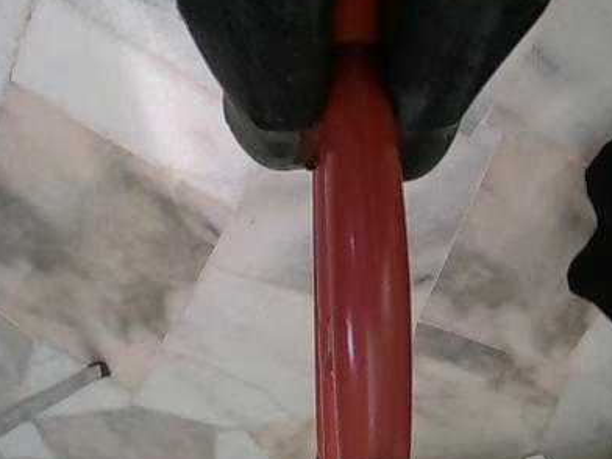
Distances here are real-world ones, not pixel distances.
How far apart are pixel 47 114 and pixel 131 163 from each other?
11.4cm

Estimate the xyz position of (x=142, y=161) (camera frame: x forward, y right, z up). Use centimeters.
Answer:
(79.9, -21.0, 8.8)

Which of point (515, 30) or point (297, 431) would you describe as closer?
point (515, 30)

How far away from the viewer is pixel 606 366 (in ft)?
3.666

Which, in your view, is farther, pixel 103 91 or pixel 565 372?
pixel 565 372

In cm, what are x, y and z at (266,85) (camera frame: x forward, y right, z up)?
(6.9, -0.4, 1.6)

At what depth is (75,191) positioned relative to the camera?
31.89 inches

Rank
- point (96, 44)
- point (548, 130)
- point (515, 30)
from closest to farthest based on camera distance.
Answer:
point (515, 30), point (96, 44), point (548, 130)

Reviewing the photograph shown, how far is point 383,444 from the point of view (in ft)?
0.233

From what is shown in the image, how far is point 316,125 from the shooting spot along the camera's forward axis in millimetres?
76

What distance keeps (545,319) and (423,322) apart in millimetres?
214

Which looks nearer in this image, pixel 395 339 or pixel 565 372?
pixel 395 339

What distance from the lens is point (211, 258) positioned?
2.913ft

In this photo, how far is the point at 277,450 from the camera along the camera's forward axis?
1.116 meters

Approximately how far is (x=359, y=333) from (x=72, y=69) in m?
0.739

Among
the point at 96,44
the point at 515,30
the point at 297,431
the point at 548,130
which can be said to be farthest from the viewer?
the point at 297,431

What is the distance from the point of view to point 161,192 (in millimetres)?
826

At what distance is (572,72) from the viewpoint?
2.654 ft

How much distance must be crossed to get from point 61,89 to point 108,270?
26.6 cm

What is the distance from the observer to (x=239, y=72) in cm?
6.9

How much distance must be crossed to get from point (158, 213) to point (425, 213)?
37.4 centimetres

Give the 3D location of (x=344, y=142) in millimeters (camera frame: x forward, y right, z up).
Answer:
(70, 4, 10)
